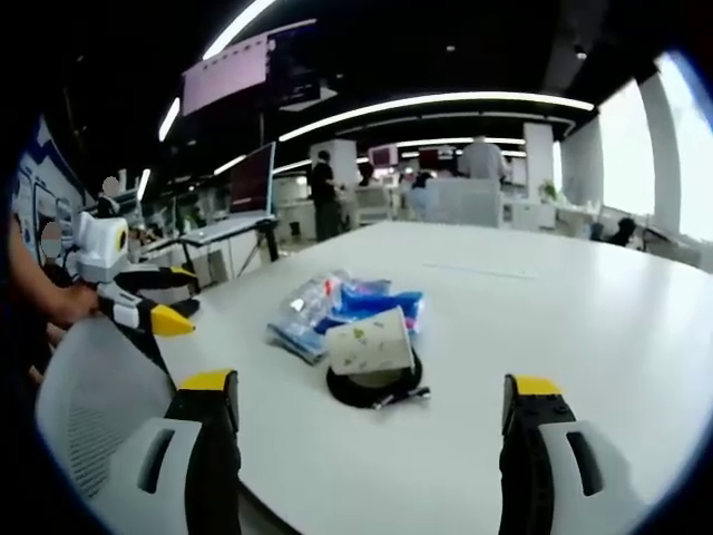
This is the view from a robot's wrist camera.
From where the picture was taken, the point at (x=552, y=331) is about 0.27 m away.
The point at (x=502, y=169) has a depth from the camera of 2.28 m.
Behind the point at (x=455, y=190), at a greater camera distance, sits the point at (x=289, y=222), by 3.48 m.
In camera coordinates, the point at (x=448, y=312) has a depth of 0.37 m.
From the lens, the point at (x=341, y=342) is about 0.23 m away.
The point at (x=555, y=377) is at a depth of 0.20 m.
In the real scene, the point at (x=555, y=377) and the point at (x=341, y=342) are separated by 0.26 m, point to point.
